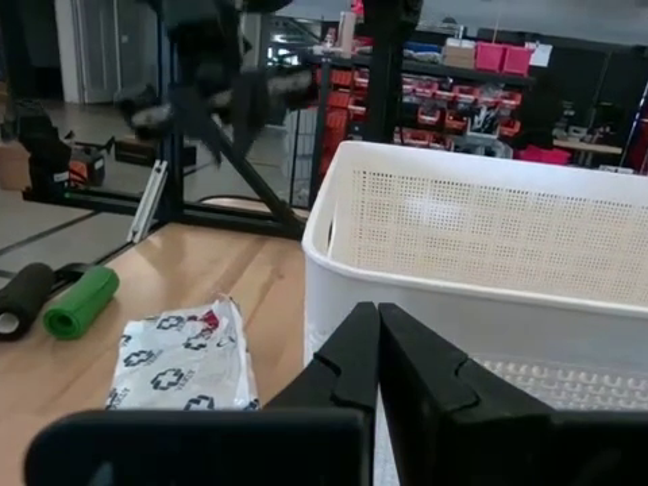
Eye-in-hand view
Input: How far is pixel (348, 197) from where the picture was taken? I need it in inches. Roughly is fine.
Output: 15
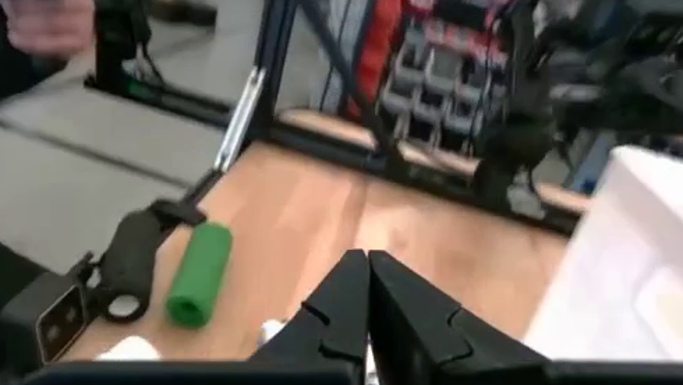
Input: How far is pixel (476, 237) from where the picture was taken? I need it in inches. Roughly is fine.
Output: 23
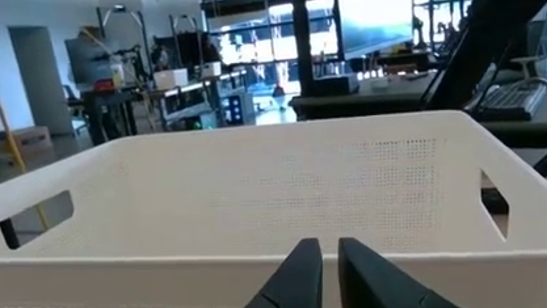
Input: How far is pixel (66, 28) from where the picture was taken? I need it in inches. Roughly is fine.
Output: 198
